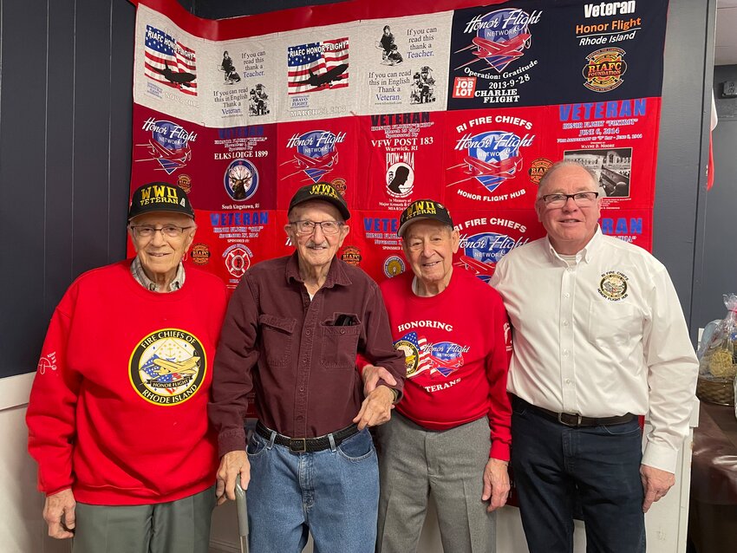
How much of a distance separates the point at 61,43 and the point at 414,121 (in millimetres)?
1479

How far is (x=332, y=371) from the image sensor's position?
153cm

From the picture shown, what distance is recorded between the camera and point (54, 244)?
1886 millimetres

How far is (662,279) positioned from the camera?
5.42 ft

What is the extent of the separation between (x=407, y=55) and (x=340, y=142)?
19.5 inches

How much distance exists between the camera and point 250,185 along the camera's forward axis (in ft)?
8.04

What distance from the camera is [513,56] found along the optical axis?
2.01m

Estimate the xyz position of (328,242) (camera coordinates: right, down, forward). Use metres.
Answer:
(-0.13, -0.11, 1.54)

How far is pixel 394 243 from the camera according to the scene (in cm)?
219

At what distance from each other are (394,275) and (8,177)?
155 centimetres

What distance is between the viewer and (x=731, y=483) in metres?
2.07

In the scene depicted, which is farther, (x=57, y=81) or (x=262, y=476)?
(x=57, y=81)

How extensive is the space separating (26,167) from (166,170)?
27.3 inches

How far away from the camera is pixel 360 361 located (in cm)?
162

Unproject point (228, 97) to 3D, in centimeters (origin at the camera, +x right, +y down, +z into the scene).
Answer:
(-74, -95, 250)

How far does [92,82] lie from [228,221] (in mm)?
838

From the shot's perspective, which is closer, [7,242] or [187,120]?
[7,242]

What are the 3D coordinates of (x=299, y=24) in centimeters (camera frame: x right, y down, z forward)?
(-34, -124, 234)

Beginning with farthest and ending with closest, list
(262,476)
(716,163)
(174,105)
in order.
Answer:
1. (716,163)
2. (174,105)
3. (262,476)

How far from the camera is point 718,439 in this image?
2262 millimetres

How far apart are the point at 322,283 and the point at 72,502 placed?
1.02 meters

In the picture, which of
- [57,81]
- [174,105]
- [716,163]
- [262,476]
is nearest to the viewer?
[262,476]

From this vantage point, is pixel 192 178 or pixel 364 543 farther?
pixel 192 178
